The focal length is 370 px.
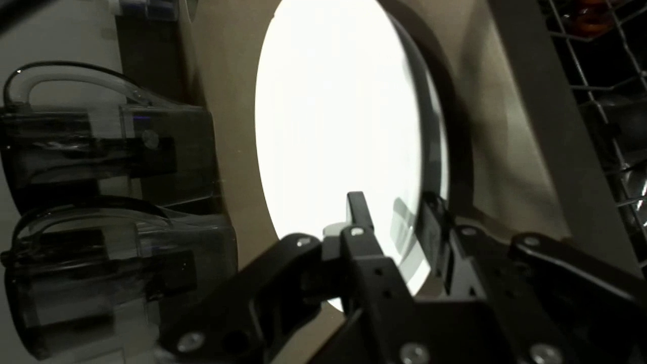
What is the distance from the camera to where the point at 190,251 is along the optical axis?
1.690 feet

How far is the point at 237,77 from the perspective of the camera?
1.444ft

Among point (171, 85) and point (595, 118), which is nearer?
point (595, 118)

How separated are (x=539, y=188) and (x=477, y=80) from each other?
0.171ft

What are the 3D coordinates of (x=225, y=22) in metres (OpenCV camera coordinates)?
(-0.125, -0.199, 0.459)

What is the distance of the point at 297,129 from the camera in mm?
263

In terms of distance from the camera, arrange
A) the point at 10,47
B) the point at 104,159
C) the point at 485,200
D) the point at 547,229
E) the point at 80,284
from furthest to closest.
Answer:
1. the point at 10,47
2. the point at 104,159
3. the point at 80,284
4. the point at 485,200
5. the point at 547,229

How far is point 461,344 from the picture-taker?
82 mm

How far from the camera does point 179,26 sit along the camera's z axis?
0.705 metres

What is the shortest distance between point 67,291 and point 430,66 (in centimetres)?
49.4

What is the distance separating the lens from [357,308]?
0.096 meters

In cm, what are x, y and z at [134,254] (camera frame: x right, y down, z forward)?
(-25.3, 9.5, 49.1)

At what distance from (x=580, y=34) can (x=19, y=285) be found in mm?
674

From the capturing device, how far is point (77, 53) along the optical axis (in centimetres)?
67.9

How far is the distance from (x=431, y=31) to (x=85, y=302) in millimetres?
511

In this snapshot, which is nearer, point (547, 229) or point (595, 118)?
point (547, 229)

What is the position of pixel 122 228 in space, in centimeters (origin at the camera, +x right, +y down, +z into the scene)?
(-26.4, 5.9, 48.1)

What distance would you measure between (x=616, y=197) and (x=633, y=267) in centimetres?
23.0

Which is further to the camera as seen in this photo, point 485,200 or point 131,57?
point 131,57

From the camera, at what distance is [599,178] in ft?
0.506

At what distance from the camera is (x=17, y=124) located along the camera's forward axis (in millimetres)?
460

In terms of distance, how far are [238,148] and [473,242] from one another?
1.283 ft

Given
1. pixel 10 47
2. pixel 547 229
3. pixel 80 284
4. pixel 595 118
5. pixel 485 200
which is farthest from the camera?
pixel 10 47
